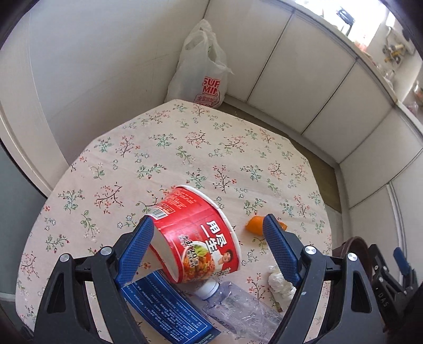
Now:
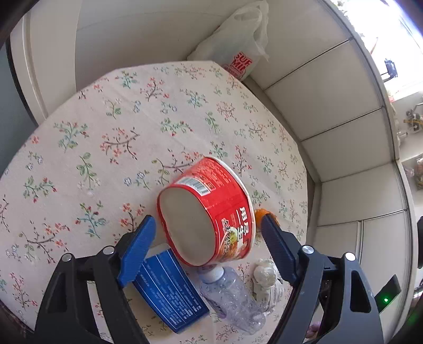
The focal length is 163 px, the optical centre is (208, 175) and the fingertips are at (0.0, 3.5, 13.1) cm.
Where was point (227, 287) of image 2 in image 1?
[222, 301]
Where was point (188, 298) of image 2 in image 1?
[184, 315]
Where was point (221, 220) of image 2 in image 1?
[178, 237]
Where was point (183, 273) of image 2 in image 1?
[173, 292]
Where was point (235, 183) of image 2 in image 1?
[202, 201]
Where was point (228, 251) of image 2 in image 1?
[199, 264]
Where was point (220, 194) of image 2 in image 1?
[180, 214]
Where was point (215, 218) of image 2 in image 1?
[171, 236]
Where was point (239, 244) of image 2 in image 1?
[215, 256]
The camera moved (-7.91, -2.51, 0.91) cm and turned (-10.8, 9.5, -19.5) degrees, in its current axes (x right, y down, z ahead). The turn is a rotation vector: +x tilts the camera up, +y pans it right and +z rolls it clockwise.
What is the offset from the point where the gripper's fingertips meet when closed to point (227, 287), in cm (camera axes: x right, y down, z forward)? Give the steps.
Match in image 1: (222, 301)
Lens distortion: too large to triangulate
Depth ≈ 16.8 cm
Right of the camera ≈ 2.4 cm
Down from the camera ≈ 14.0 cm
From the fingertips = (right, down, depth) − fingertips = (2.4, 14.0, 16.8) − (0.0, 3.5, 13.1) = (2.4, 10.5, 3.7) cm
Would closing now pinch that exact spot? no
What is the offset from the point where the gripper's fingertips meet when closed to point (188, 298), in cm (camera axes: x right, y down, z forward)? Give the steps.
Match in image 1: (184, 315)
Lens distortion: too large to triangulate
Depth ≈ 14.6 cm
Right of the camera ≈ -2.3 cm
Down from the camera ≈ 14.1 cm
From the fingertips = (right, down, depth) − fingertips = (-2.3, 14.1, 14.6) − (0.0, 3.5, 13.1) = (-2.3, 10.6, 1.5) cm
Would closing now pinch that exact spot? no
